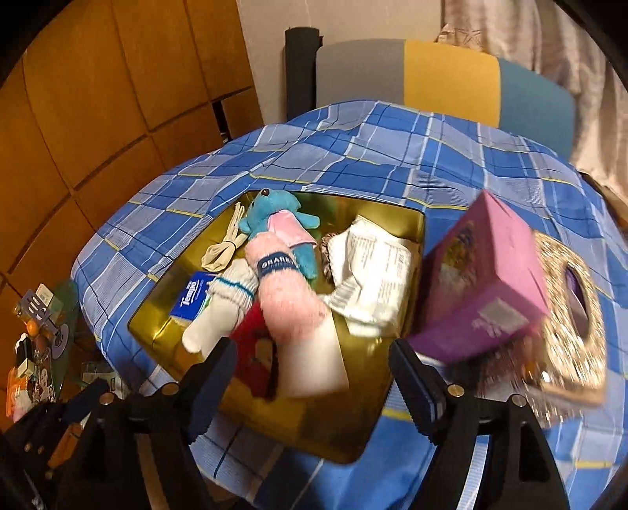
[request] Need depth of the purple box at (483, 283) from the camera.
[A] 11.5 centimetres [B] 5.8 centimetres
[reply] A
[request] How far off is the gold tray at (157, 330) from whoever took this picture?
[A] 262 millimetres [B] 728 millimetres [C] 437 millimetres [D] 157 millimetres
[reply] A
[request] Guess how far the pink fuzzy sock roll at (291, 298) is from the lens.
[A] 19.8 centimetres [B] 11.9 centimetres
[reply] A
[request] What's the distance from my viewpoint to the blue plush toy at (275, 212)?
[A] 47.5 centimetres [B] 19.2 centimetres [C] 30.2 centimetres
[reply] C
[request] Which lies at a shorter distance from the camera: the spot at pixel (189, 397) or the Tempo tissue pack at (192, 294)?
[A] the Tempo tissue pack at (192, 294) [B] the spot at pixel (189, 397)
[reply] B
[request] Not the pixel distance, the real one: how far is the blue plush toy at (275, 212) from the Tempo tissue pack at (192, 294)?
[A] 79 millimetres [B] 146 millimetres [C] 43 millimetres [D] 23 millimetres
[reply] B
